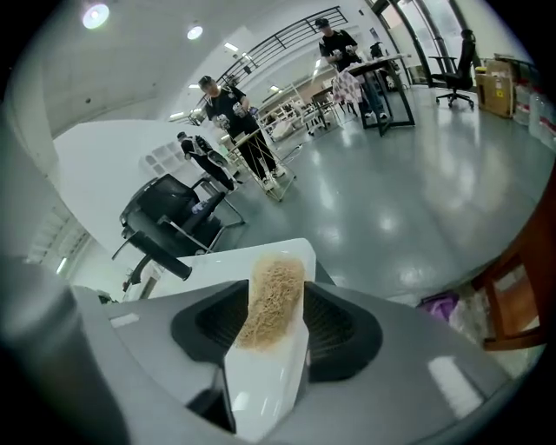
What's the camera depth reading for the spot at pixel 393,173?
~73 centimeters
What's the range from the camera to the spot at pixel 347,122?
~199 centimeters
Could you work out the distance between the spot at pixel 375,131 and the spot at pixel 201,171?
~365 centimeters
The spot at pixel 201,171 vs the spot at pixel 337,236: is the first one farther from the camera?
yes
